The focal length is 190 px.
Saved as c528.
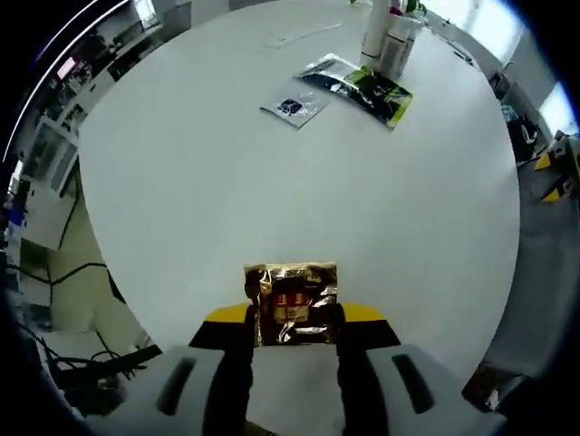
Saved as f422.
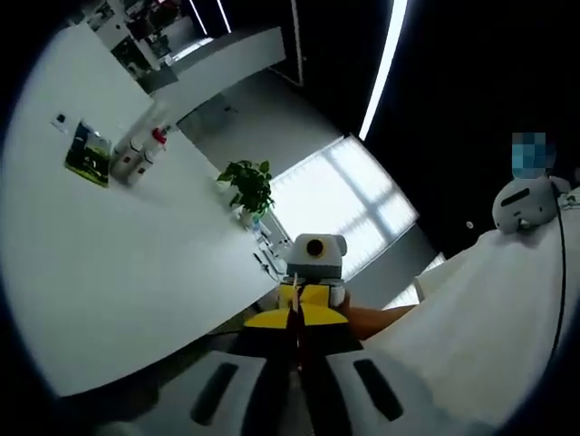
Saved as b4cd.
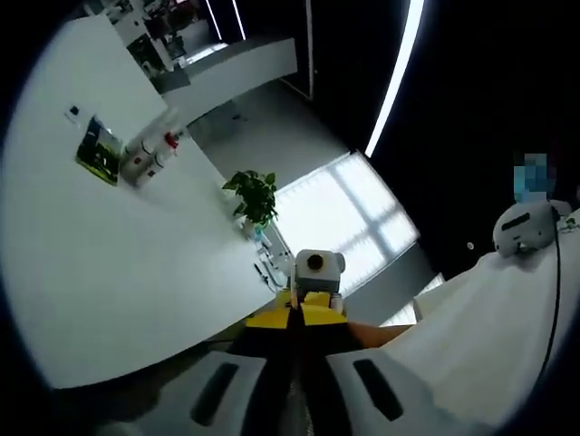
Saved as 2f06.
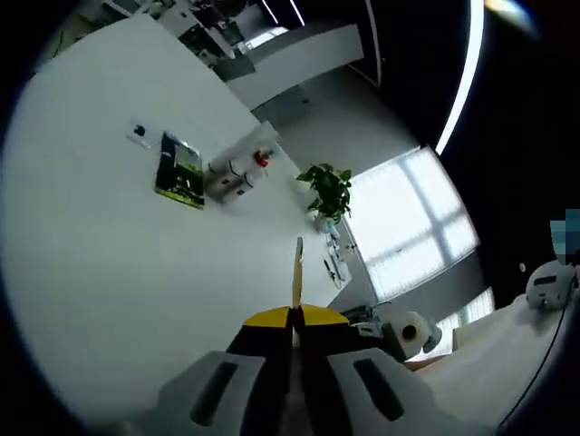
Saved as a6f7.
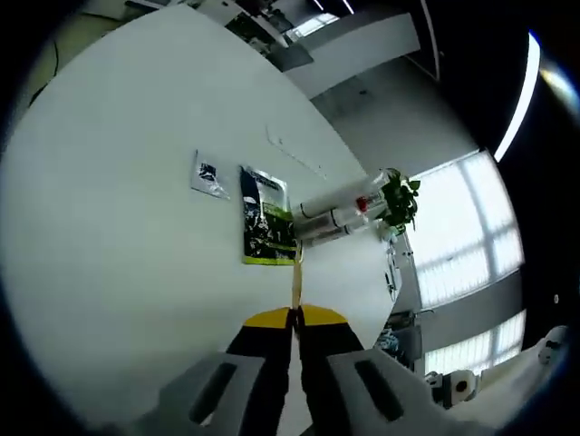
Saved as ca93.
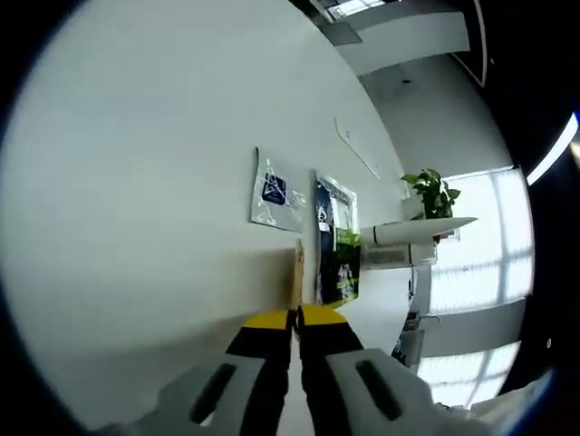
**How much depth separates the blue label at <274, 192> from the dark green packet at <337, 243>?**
0.060 m

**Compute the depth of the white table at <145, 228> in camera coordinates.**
0.075 m

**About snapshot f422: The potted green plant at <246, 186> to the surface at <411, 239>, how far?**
2.407 m

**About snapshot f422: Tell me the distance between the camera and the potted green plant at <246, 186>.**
1.087 m

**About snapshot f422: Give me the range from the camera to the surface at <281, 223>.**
2.619 m

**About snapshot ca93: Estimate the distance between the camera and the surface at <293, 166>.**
0.179 m

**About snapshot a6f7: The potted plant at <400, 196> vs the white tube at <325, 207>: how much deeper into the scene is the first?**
0.590 m

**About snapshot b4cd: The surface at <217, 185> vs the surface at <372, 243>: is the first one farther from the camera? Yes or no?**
No

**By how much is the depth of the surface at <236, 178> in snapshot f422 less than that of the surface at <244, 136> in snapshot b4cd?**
1.918 m

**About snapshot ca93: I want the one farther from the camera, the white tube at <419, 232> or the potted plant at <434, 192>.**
The potted plant

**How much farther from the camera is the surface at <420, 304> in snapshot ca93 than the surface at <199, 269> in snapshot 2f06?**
1.631 m

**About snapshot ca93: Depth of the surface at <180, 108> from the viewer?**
0.094 m

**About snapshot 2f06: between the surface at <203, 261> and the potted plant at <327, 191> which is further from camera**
The potted plant at <327, 191>

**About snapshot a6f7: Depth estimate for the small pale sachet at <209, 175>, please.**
0.227 m

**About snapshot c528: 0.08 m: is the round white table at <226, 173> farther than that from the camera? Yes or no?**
Yes

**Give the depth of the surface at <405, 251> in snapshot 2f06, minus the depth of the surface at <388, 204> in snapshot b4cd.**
-0.437 m

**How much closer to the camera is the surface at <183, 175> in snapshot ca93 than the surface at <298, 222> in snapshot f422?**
2.513 m

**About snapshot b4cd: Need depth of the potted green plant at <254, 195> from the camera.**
1.115 m

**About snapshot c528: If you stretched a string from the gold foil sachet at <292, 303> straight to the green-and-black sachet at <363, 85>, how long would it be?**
0.275 m

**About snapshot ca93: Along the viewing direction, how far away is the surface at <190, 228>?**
0.096 m

